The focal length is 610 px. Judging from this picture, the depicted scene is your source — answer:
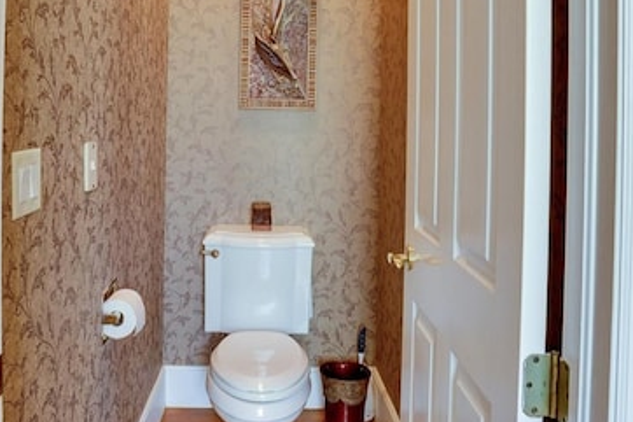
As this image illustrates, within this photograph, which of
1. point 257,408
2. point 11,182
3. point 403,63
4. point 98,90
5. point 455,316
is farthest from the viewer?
point 403,63

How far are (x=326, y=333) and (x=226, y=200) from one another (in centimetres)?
74

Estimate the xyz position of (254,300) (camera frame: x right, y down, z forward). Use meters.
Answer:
(-0.26, 0.36, 2.45)

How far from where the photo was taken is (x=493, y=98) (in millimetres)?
1046

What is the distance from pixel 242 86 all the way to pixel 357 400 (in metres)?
1.40

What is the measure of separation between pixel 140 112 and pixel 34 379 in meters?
1.18

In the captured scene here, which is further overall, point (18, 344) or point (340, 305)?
point (340, 305)

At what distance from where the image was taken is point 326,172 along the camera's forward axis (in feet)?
8.87

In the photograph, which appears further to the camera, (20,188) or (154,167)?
(154,167)

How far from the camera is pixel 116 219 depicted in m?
1.78

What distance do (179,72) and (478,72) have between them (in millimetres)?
1777

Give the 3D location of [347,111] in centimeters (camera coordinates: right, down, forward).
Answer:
(13, -44, 269)

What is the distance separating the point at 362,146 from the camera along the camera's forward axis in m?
2.71

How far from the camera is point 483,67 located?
43.2 inches

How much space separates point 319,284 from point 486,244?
1704mm

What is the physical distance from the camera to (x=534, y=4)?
903 millimetres

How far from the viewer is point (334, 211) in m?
2.72

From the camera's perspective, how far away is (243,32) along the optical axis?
261 centimetres

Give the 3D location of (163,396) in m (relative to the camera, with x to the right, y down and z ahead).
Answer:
(-0.68, 0.82, 2.67)

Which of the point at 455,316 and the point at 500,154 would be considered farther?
the point at 455,316

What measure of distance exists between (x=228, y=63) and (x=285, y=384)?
1.41 metres

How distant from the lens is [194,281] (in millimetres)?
2704

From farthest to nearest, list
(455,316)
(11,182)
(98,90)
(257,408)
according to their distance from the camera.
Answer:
(257,408), (98,90), (455,316), (11,182)
